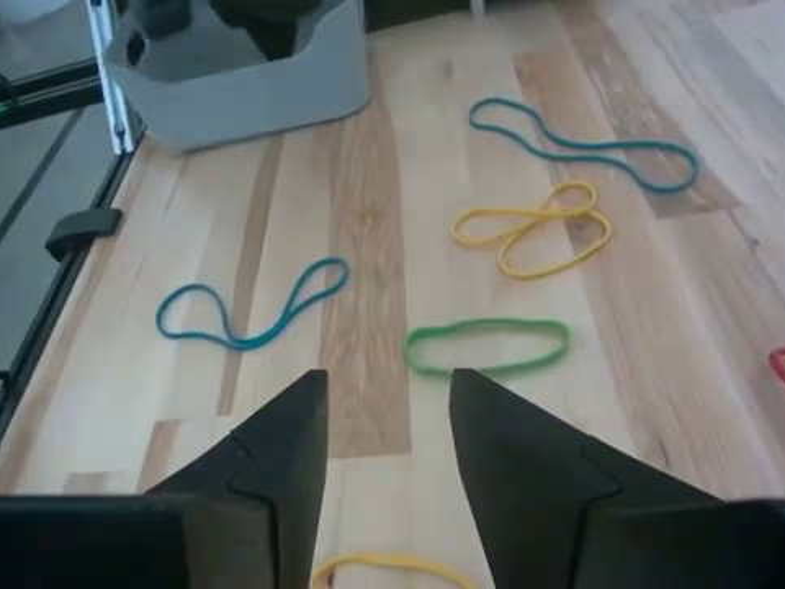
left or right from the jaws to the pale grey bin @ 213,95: Left
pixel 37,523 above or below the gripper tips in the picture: Below
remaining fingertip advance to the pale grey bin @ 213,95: 12 inches
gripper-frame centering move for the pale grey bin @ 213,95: Left 4 inches; up 2 inches
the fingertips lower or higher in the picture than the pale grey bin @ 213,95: Lower
